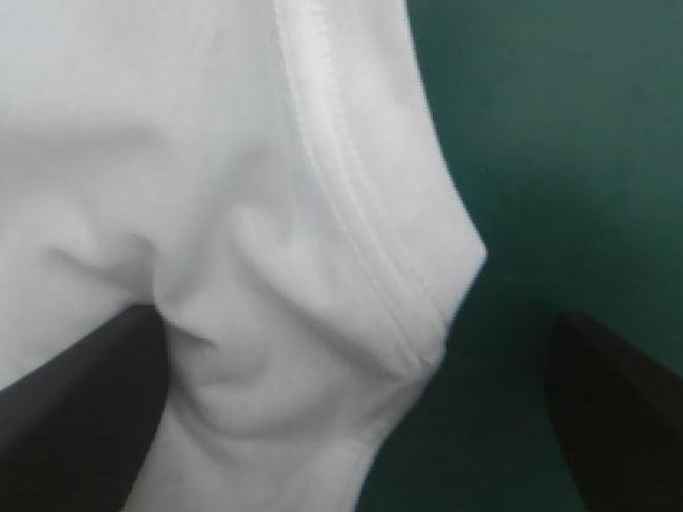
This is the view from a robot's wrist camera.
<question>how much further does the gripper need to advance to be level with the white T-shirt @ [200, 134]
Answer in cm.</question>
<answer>0.8 centimeters</answer>
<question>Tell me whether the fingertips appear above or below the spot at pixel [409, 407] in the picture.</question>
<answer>above</answer>
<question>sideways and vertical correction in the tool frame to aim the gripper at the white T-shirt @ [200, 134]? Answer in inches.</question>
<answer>left by 1.2 inches, then up by 1.7 inches</answer>
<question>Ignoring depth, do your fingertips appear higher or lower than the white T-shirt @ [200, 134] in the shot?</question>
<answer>lower</answer>
